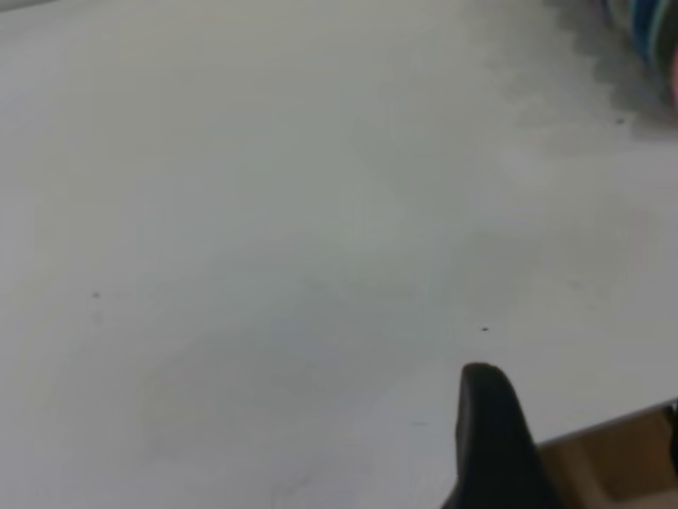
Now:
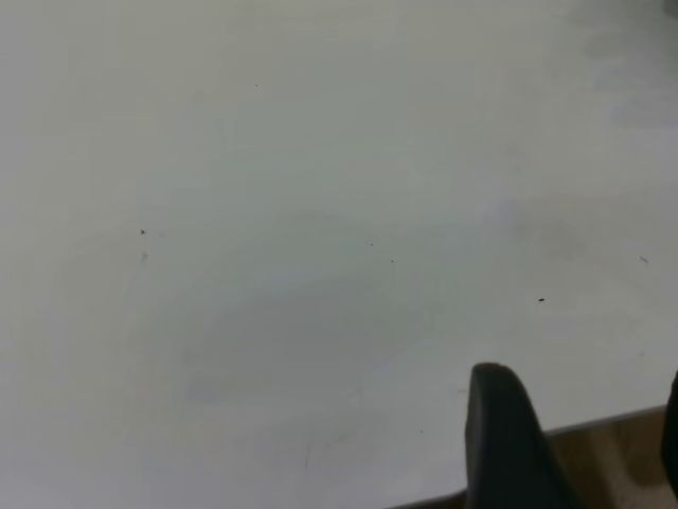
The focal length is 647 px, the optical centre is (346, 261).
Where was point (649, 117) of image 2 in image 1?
[564, 153]
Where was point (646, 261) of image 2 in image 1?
[569, 288]
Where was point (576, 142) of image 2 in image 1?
[498, 181]
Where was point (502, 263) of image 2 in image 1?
[437, 299]
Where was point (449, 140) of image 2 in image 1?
[381, 186]
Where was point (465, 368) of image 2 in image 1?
[408, 403]
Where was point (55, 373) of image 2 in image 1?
[7, 441]
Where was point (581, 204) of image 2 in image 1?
[506, 238]
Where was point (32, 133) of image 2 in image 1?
out of view
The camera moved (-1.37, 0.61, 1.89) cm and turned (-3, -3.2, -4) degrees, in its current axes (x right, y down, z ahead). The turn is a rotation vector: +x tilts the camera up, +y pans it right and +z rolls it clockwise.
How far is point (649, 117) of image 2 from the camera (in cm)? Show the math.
Same point in image 1: (564, 153)
Lens distortion: small
Corrected for the turn = (564, 153) rotated by (3, 3.2, 4) degrees = (616, 132)
Disparity in x = 616 − 649 = -33 px
Pixels from centre = 616 − 346 = 270 px
Depth = (focal length × move right − pixels from centre × move ahead) ÷ disparity = (647 × (-1.37) − 270 × 1.89) ÷ (-33) = (-886.39 − 510.3) ÷ (-33) = -1396.69 ÷ (-33) = 42.3 cm
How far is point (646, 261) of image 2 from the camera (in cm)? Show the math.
Same point in image 1: (569, 288)
Lens distortion: small
Corrected for the turn = (569, 288) rotated by (3, 3.2, 4) degrees = (609, 271)
Disparity in x = 609 − 646 = -37 px
Pixels from centre = 609 − 346 = 263 px
Depth = (focal length × move right − pixels from centre × move ahead) ÷ disparity = (647 × (-1.37) − 263 × 1.89) ÷ (-37) = (-886.39 − 497.07) ÷ (-37) = -1383.46 ÷ (-37) = 37.4 cm
